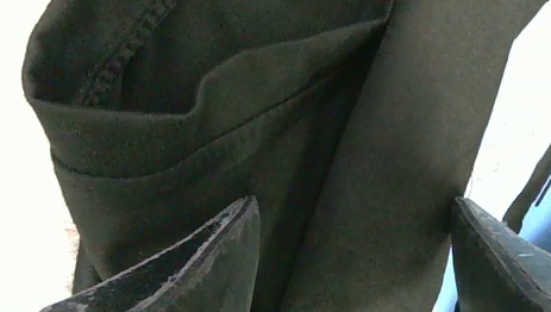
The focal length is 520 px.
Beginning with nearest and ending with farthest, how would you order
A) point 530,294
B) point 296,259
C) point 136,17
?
1. point 530,294
2. point 136,17
3. point 296,259

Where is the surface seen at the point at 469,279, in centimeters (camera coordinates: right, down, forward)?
(4.7, 3.0, 11.8)

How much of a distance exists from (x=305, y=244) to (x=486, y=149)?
6.7 cm

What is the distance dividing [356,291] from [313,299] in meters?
0.012

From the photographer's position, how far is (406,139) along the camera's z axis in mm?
136

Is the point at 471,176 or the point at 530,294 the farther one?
the point at 471,176

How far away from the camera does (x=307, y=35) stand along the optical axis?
13.9cm

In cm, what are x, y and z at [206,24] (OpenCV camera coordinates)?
(-1.7, -3.3, 13.3)

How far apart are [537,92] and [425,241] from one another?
6.8cm

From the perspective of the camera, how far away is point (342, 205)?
5.58 inches

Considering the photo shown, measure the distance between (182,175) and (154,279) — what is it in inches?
1.99

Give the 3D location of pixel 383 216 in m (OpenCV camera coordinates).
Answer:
(0.030, 0.017, 0.140)

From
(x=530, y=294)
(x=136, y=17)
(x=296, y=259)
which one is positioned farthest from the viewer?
(x=296, y=259)

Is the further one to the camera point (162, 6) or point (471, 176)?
point (471, 176)

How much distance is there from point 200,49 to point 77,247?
6.4 centimetres

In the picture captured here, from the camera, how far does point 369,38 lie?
13.9 cm

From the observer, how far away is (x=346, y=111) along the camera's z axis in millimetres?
148

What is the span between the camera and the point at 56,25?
12.4cm

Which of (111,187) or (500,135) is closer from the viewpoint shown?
(111,187)

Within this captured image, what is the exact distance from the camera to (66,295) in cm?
15.4

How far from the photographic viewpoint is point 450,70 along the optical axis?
0.133 m

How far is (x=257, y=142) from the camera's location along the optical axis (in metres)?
0.144

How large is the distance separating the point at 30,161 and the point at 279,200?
64 mm
